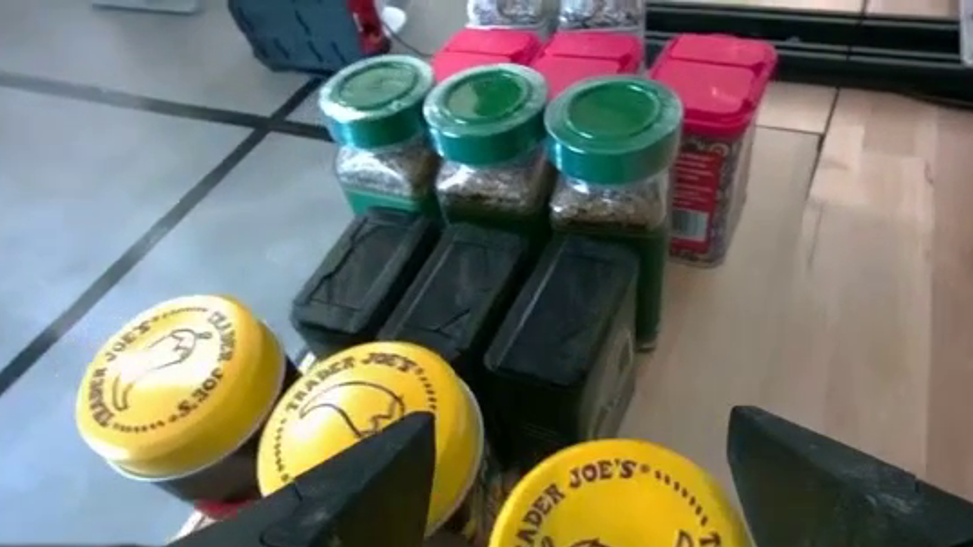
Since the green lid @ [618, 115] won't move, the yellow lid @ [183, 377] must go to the right in the image to meet it.
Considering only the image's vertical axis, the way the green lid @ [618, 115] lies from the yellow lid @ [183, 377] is up.
